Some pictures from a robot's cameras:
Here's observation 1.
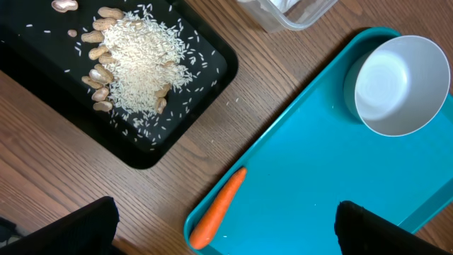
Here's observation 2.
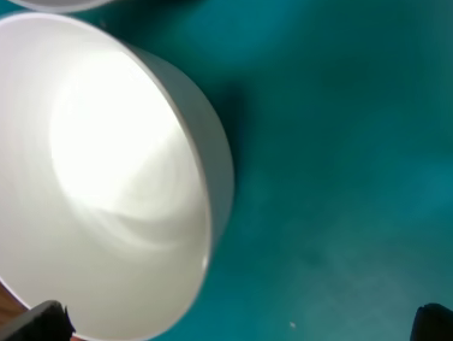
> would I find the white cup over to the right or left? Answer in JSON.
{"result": "left"}
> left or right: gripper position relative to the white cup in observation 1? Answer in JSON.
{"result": "left"}
